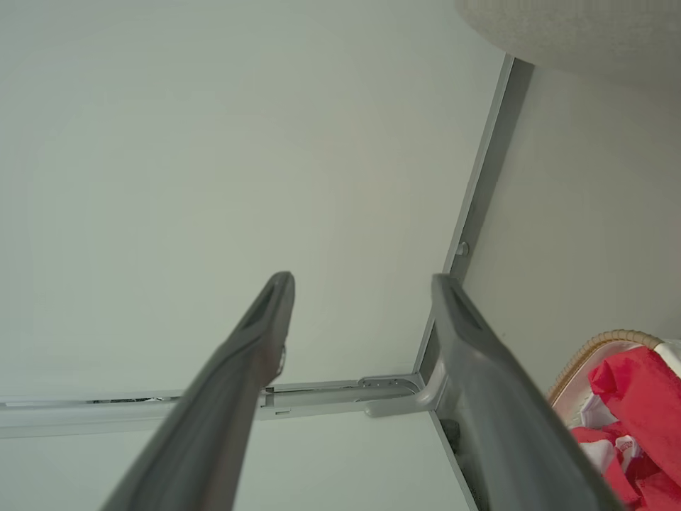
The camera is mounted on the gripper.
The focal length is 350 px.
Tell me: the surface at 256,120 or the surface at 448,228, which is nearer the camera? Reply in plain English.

Of the two, the surface at 256,120 and the surface at 448,228, the one nearest the camera is the surface at 256,120.

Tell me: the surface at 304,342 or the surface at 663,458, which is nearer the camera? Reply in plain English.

Of the two, the surface at 304,342 and the surface at 663,458, the one nearest the camera is the surface at 663,458.

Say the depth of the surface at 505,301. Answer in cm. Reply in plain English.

The depth at the surface at 505,301 is 71.9 cm.

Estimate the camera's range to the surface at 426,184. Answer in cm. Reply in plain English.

The camera sees the surface at 426,184 at a depth of 70.9 cm.

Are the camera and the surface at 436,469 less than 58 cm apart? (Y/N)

N

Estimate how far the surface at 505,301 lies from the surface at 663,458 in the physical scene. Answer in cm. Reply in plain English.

The distance of the surface at 663,458 from the surface at 505,301 is about 46.3 cm.

